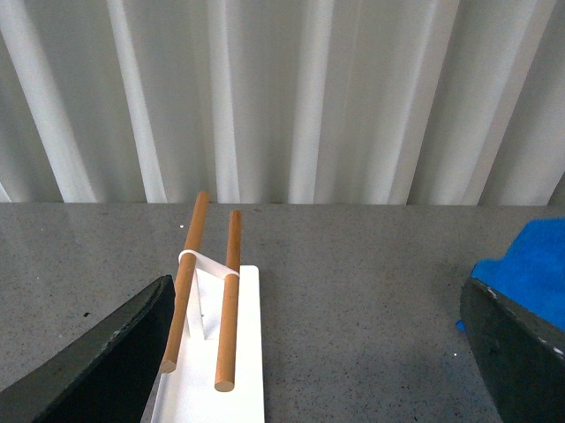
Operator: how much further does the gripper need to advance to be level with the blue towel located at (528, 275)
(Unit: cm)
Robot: 20.4
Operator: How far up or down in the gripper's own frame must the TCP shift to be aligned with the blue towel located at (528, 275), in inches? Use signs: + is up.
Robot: -6.4
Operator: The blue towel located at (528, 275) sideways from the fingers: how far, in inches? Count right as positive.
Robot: 9.7
